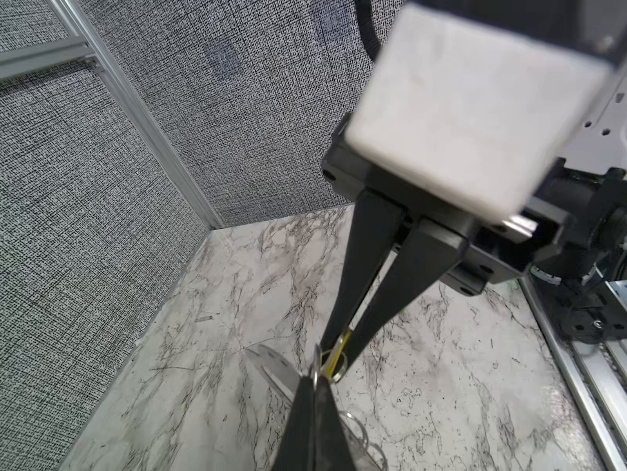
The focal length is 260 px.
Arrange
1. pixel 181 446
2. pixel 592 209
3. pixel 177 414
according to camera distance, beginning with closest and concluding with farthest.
1. pixel 592 209
2. pixel 181 446
3. pixel 177 414

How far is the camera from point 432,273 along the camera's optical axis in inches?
4.12

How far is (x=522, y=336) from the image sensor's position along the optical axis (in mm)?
330

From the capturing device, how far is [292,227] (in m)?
0.663

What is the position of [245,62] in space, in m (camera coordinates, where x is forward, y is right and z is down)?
(0.559, -0.142, -0.338)

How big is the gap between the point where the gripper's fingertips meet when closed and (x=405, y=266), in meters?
0.059

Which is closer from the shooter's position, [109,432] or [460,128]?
[460,128]

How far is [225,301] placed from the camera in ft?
1.819

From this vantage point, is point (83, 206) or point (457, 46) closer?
point (457, 46)

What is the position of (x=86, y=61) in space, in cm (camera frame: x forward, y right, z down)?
(56.9, -48.7, -34.8)

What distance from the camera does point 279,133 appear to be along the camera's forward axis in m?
0.643

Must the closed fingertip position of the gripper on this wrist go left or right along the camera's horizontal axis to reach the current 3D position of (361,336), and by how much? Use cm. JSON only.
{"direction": "right", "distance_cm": 2.3}

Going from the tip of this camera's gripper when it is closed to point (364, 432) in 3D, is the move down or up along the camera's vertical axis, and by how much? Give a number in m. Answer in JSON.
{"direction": "down", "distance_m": 0.162}

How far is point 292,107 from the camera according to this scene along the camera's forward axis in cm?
60.0

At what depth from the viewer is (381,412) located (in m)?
0.321

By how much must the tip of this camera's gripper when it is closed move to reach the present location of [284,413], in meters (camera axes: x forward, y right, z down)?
(0.264, -0.038, 0.176)

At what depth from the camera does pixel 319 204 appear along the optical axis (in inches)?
29.62

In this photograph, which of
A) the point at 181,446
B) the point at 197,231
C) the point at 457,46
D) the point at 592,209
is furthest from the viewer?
the point at 197,231

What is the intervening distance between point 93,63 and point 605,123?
86.4 centimetres

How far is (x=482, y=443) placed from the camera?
271mm

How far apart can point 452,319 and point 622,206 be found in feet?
0.683

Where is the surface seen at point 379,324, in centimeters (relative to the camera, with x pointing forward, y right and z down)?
(11.3, 2.9, 3.6)

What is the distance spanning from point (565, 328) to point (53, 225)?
81.4 centimetres

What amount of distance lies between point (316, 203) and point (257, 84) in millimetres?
313

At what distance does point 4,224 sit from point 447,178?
655 millimetres

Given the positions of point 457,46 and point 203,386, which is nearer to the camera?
point 457,46

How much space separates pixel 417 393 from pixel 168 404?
0.392 m
